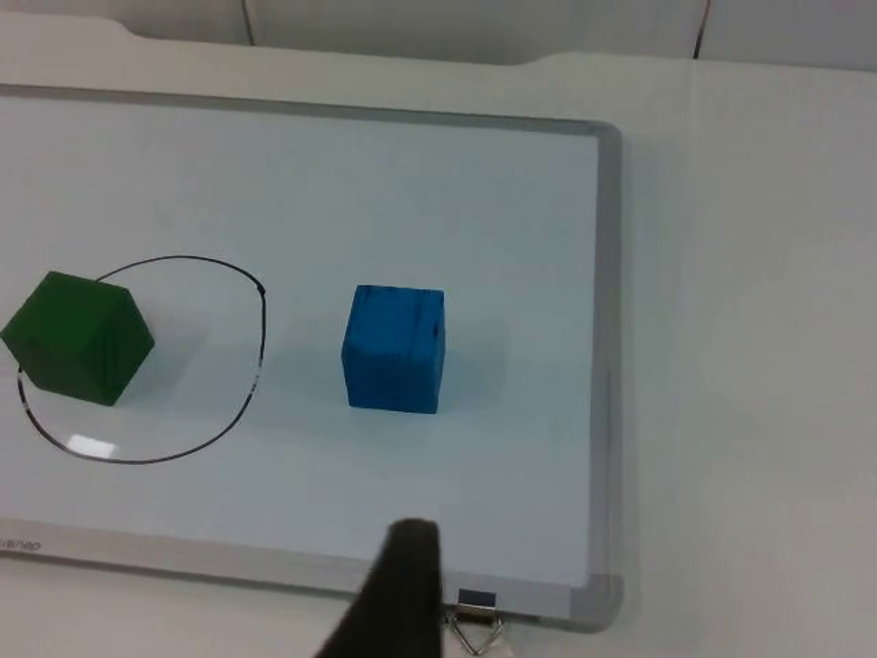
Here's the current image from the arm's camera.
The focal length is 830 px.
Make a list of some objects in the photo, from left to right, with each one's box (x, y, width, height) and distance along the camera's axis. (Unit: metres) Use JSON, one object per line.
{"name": "green cube", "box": [0, 271, 153, 135], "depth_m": 0.447}
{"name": "whiteboard", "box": [0, 95, 604, 523], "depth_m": 0.573}
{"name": "blue cube", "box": [341, 285, 104, 129], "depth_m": 0.434}

